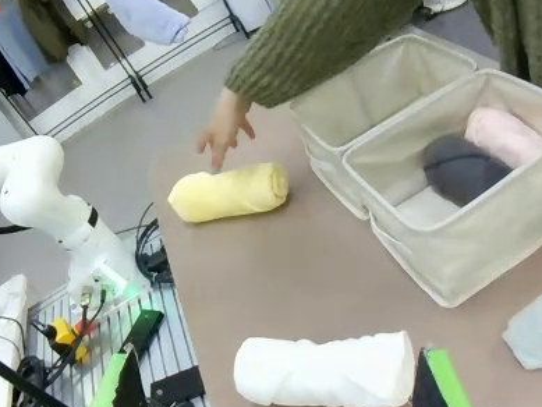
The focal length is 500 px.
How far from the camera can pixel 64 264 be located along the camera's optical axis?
112.50 inches

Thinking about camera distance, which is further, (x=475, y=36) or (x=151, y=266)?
(x=475, y=36)

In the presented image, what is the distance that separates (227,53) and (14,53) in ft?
6.043

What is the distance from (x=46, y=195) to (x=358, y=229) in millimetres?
644

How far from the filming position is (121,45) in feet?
13.576

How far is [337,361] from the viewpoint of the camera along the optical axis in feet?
1.738

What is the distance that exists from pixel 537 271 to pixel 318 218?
0.376m

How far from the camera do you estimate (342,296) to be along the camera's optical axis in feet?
2.311

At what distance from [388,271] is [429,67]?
1.299 feet

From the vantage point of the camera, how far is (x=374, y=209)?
2.179 feet

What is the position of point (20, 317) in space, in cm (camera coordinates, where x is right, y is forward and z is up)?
(-66.9, 120.9, -29.7)

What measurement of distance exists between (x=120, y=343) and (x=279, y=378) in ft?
1.995

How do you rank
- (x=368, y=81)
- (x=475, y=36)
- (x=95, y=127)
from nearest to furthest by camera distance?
(x=368, y=81)
(x=475, y=36)
(x=95, y=127)

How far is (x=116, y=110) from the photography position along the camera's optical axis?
4.371 meters

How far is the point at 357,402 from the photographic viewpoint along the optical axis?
0.519 meters

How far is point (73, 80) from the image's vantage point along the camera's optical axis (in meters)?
4.124

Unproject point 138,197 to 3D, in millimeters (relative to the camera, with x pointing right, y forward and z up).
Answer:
(-808, 3018, 42)

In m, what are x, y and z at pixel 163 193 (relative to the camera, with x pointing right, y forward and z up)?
(-0.245, 1.140, 0.025)

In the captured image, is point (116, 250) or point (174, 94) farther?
point (174, 94)

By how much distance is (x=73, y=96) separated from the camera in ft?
13.735

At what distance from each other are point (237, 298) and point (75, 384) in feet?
1.658

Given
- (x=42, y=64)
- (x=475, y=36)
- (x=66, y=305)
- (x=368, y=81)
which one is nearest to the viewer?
(x=368, y=81)

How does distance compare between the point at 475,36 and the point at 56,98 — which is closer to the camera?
the point at 475,36
